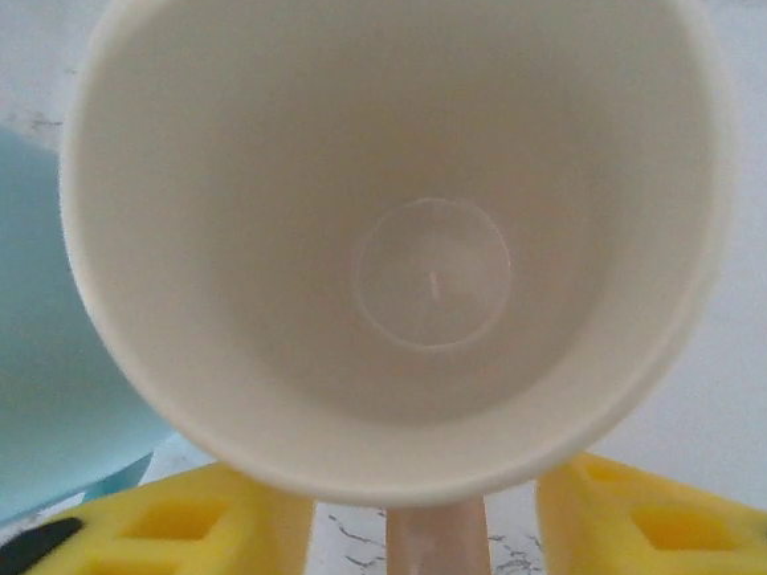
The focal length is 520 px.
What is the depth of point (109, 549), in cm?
5.9
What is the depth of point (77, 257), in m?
0.060
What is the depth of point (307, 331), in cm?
10.9
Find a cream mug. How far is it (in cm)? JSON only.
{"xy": [398, 232], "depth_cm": 15.2}
